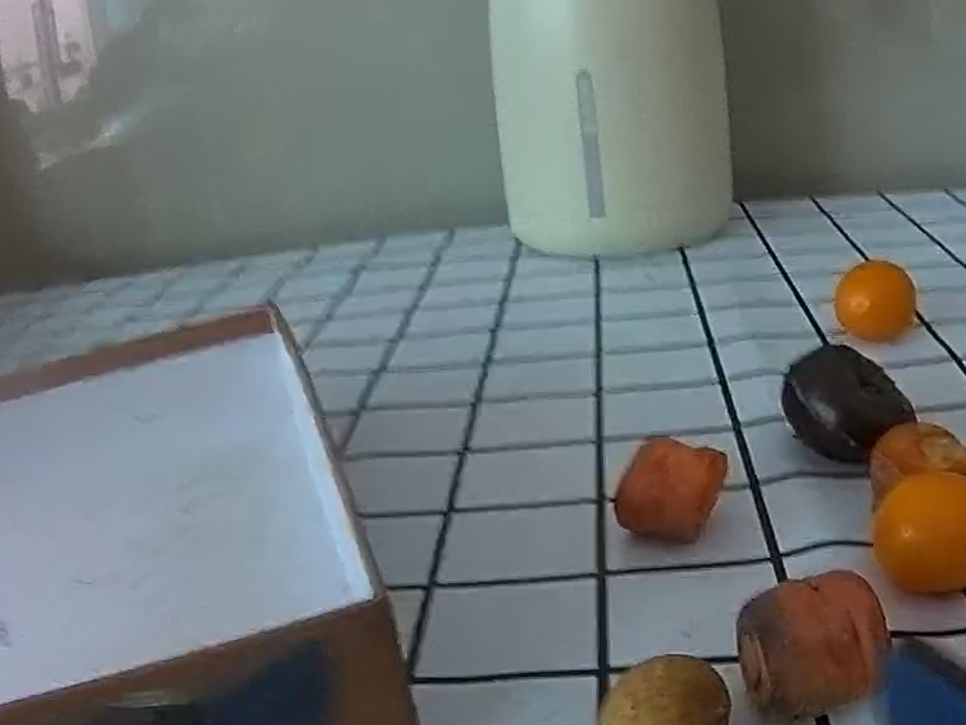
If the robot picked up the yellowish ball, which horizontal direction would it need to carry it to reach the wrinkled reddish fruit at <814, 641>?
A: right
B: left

A

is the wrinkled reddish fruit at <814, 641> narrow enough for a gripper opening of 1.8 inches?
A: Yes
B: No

A

